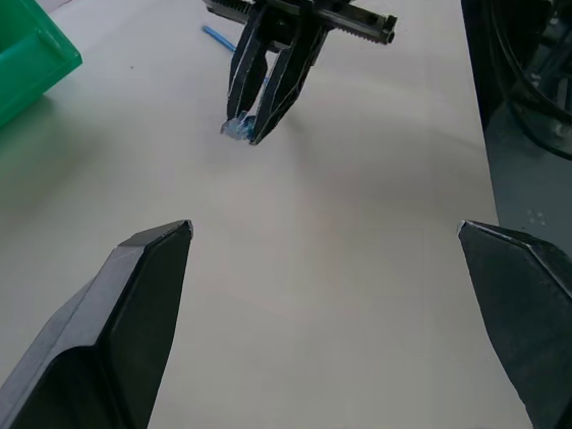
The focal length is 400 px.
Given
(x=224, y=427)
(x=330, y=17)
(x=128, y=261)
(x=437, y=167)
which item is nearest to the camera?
(x=128, y=261)

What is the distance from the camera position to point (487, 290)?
9.1 centimetres

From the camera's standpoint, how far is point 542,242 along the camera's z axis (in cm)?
7.8

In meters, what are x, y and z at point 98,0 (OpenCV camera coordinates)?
(-0.174, -0.199, 0.371)

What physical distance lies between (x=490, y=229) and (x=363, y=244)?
15.2 cm

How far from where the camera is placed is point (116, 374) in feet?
0.21

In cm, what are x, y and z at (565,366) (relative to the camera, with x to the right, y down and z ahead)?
(4.6, 2.5, 6.5)

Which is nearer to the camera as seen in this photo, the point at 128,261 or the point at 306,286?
the point at 128,261

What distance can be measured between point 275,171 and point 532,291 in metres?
0.21

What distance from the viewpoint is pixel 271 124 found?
8.89 inches

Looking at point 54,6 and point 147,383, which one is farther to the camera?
point 54,6

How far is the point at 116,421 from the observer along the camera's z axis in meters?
0.07

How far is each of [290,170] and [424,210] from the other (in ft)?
0.31

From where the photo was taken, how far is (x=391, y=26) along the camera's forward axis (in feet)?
0.70

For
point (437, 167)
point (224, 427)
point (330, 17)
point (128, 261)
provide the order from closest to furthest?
point (128, 261) → point (224, 427) → point (330, 17) → point (437, 167)

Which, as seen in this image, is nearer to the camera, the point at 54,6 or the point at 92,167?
the point at 92,167

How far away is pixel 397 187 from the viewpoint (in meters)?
0.28

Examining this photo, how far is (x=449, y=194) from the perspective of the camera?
0.926 feet

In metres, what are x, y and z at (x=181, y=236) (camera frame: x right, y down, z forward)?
(-0.025, 0.005, 0.097)

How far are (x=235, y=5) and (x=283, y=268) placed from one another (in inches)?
6.13

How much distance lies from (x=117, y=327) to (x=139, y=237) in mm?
29

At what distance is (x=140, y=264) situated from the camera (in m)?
0.07

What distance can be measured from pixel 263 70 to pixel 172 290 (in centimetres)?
18.4
